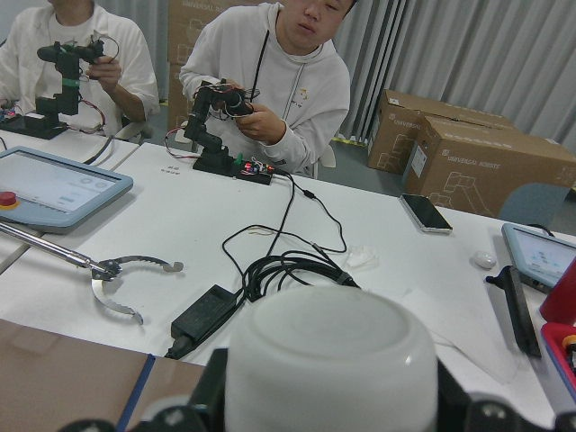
So how far away from us is the white cup located at (328, 350) in this picture?
0.10 metres

Could you estimate how far pixel (407, 130) is from the camera?
2.90 metres

Checking: how far is pixel (443, 256) from my camera right now?
0.92 metres

Compute the norm of the vector from the white cup located at (328, 350) to pixel (450, 125).
2.84 metres

